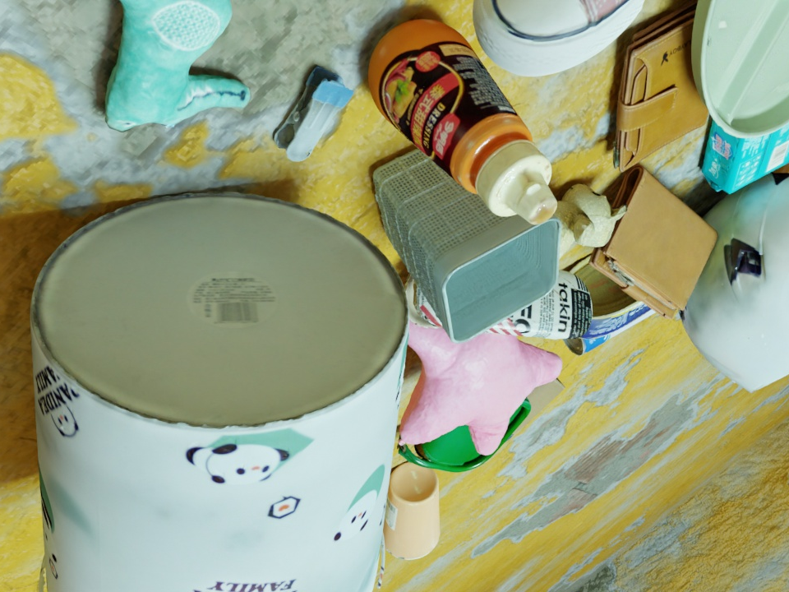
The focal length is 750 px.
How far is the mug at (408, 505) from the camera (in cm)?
92.8
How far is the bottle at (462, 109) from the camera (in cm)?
42.3
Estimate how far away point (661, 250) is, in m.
0.714
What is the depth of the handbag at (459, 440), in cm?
82.6
